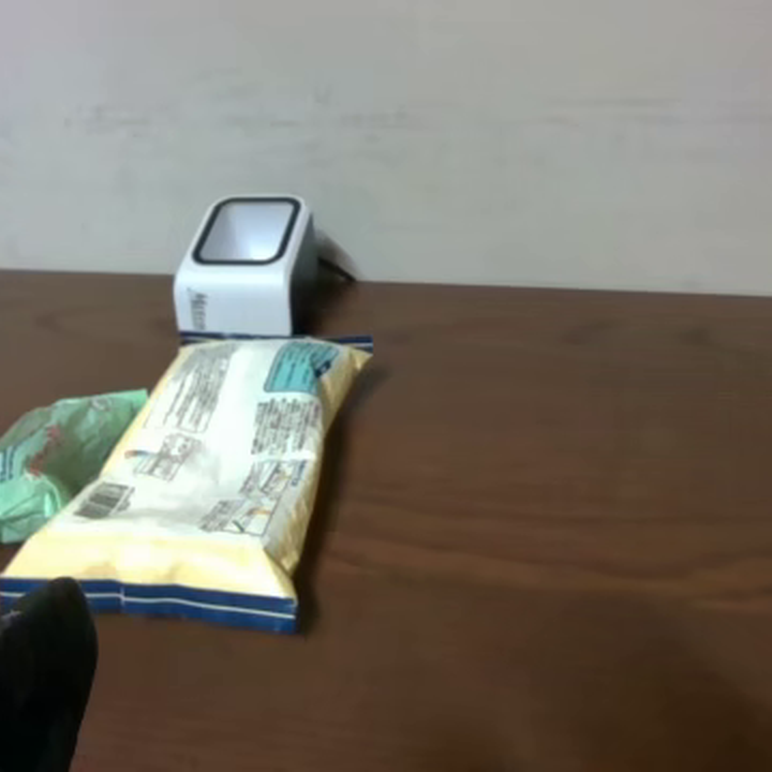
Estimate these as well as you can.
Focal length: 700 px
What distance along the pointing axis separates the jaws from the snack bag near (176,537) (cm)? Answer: 17.0 centimeters
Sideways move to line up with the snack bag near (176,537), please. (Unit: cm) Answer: 11.2 centimeters left
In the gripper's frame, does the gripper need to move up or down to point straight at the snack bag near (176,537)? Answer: down
